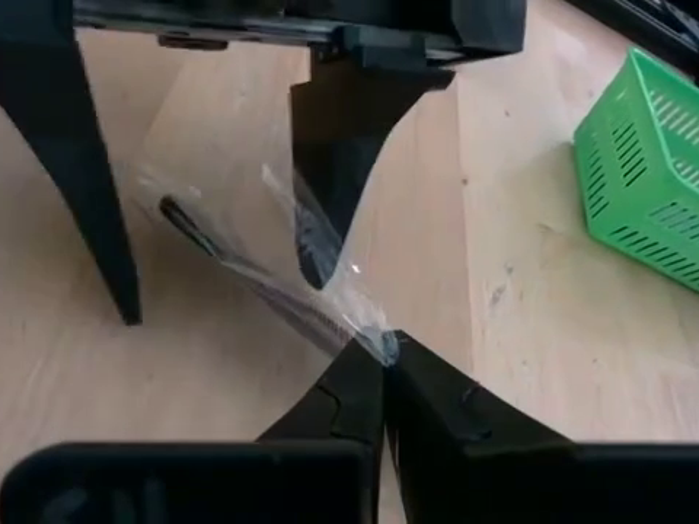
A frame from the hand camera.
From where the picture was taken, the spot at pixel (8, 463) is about 10.5 centimeters away.
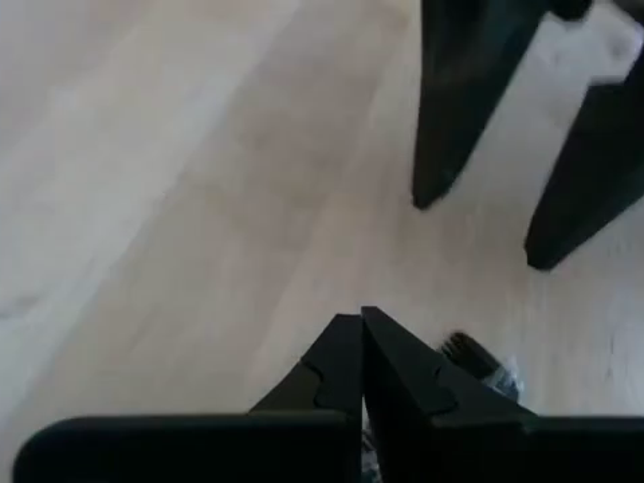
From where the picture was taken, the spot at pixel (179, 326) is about 11.8 centimeters away.
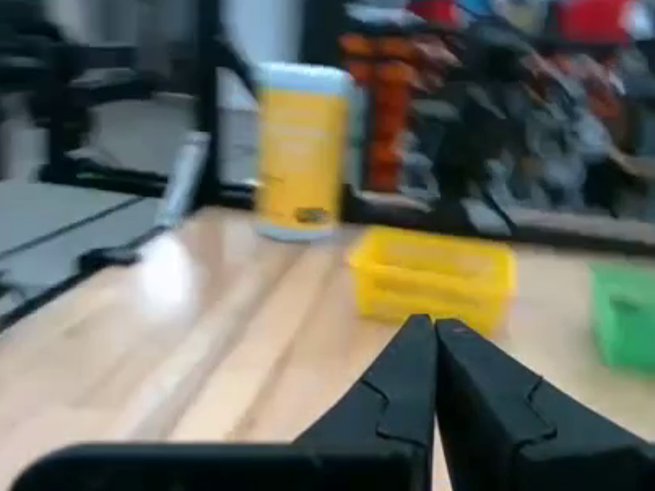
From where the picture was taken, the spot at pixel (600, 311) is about 44.1 centimeters away.
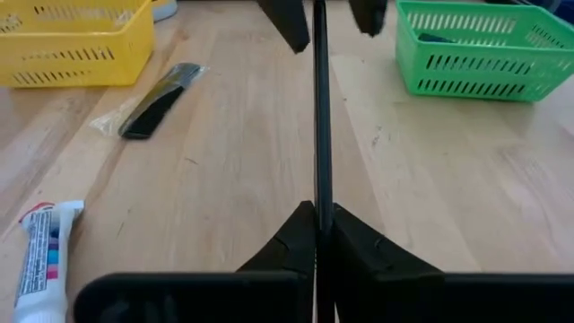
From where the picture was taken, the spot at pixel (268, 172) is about 21.0 centimeters away.
